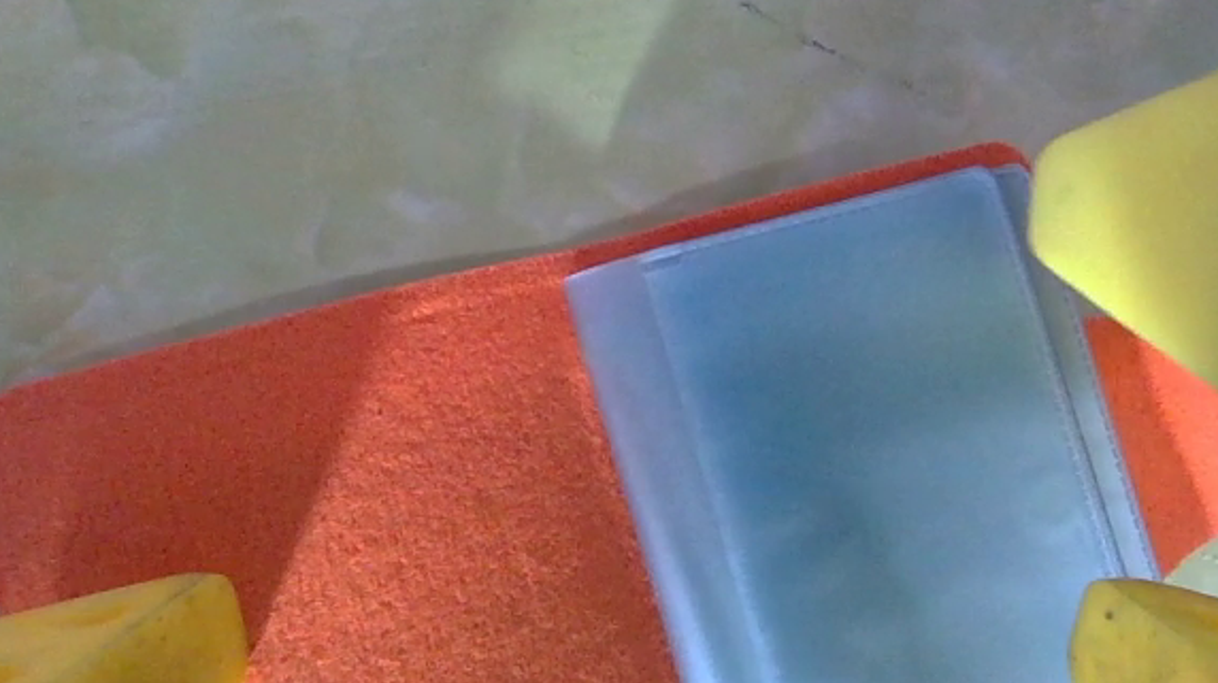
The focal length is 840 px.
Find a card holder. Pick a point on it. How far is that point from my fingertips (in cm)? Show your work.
Where the fingertips would meet: at (654, 569), depth ≈ 9.5 cm
Card holder: at (850, 398), depth ≈ 11.3 cm
Ahead = object depth - fingertip depth = 11.3 - 9.5 = 1.8 cm
Right of the fingertips ≈ 2.7 cm
Down from the fingertips ≈ -1.7 cm
Total distance = √(ahead² + right² + down²) = √(1.8² + 2.7² + (-1.7)²) = 3.7 cm
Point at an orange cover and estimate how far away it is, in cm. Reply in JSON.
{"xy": [386, 458], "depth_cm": 10.5}
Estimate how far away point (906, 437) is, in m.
0.113
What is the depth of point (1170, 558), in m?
0.138
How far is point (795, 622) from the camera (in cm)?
10.9
